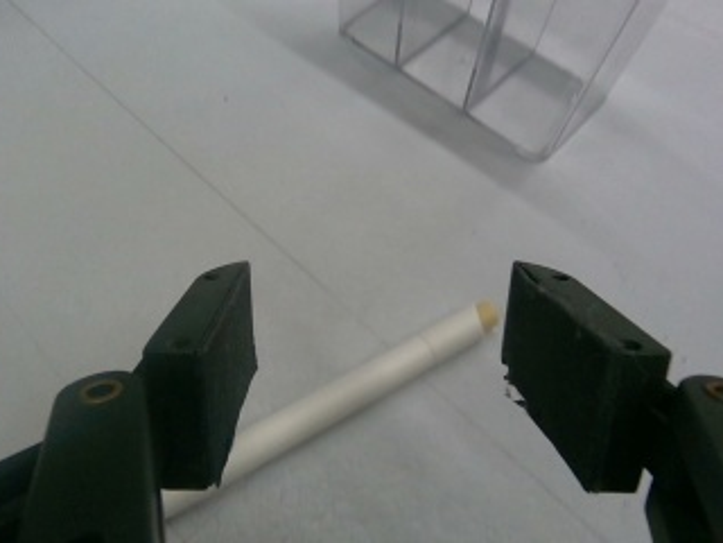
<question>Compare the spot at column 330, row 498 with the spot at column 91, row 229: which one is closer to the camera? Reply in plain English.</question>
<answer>The spot at column 330, row 498, it seems.</answer>
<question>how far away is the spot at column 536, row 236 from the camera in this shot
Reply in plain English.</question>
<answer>The depth is 20.3 centimetres.</answer>
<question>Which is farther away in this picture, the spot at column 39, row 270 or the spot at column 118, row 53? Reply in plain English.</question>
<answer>The farther one is the spot at column 118, row 53.</answer>
